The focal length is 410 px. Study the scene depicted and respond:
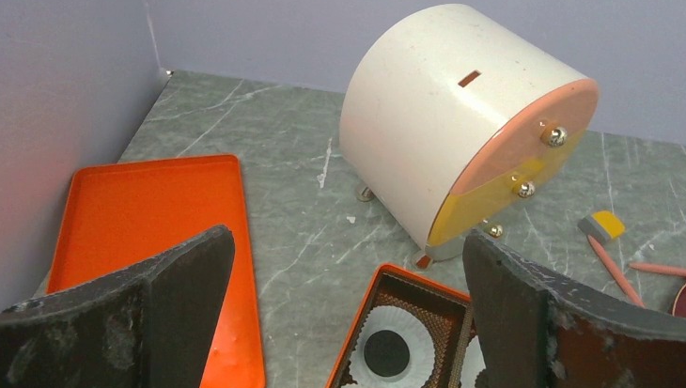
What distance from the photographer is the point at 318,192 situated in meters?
0.563

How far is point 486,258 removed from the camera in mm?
120

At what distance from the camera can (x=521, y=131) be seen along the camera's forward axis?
0.332 m

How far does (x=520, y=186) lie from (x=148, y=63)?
601mm

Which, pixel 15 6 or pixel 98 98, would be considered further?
pixel 98 98

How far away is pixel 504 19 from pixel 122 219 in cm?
59.8

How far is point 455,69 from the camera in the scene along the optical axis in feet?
1.183

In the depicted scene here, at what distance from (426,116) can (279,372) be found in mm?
288

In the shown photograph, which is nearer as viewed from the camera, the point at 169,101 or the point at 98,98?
the point at 98,98

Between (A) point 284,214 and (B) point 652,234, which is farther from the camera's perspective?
(B) point 652,234

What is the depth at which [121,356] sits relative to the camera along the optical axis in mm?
84

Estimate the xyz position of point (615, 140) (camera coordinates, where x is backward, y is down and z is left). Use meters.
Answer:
(-0.716, -0.099, -0.504)

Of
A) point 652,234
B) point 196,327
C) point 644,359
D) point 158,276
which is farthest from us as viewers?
point 652,234

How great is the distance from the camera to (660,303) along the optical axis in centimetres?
50.3

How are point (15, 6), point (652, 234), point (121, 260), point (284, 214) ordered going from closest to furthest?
point (15, 6), point (121, 260), point (284, 214), point (652, 234)

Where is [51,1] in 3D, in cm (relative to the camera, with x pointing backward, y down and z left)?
(-43.9, -20.5, 31.0)

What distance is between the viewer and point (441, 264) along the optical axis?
0.507m

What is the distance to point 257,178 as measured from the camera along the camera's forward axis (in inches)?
22.35

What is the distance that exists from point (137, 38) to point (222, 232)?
605 mm

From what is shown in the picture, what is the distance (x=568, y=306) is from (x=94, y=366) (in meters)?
0.089

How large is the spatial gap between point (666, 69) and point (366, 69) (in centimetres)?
55.4

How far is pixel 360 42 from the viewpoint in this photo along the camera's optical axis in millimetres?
648

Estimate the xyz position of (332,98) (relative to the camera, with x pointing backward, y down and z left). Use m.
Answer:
(-0.702, -0.166, 0.018)
